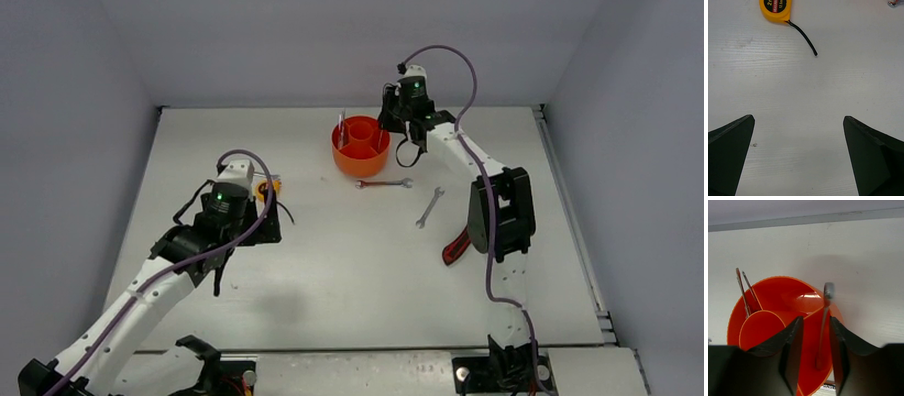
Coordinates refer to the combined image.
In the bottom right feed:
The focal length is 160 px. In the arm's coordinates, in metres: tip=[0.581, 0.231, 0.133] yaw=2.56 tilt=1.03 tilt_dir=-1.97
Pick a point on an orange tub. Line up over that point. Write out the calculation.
Orange tub: pixel (784, 287)
Spot straight below the gripper: (824, 320)
Error right in the image ≈ -0.065 m
Error up in the image ≈ 0.047 m
Image right, in the arm's axes = (cos(yaw), sin(yaw)) = (cos(2.56), sin(2.56)) = (-0.836, 0.549)
Image up, in the arm's axes = (-sin(yaw), cos(yaw)) = (-0.549, -0.836)
Move = error right × image right + error up × image up = -0.065 × (-0.836, 0.549) + 0.047 × (-0.549, -0.836) = (0.029, -0.075) m
Target = tip + move = (0.581, 0.231) + (0.029, -0.075) = (0.610, 0.156) m
Length of the move = √(0.029² + (-0.075)²) = 0.080 m
Already lined up (within 0.02 m)? 0.080 ≥ 0.02, so no
